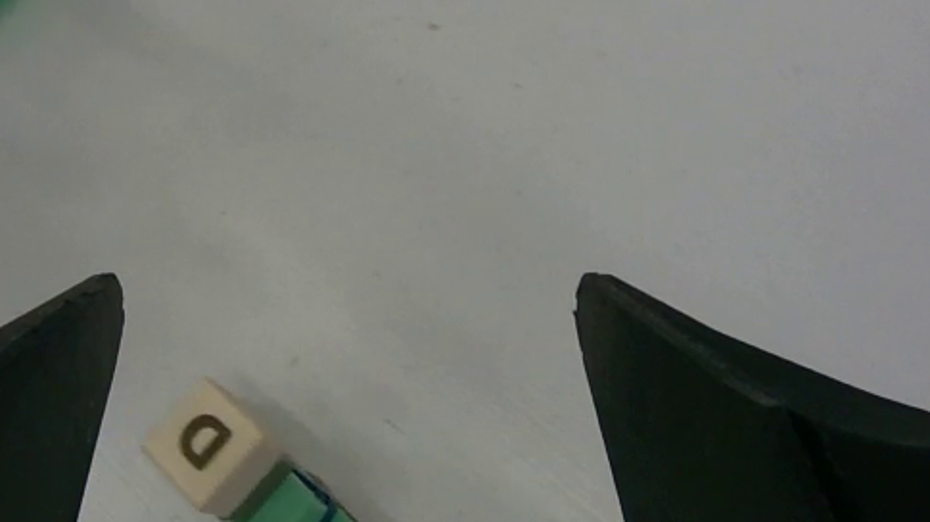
(1) With the gripper at the image centre, which of its sides is less likely to bump the tan cube @ (211, 448), left or right?
Solution: Right.
(2) Which side of centre, right or left, is the only one the tan cube @ (211, 448) is present in?
Solution: Left.
(3) To push the green block @ (292, 509) off the farther of the photo's left and right edges, which side of it do I poke, left or right?
Solution: Left.
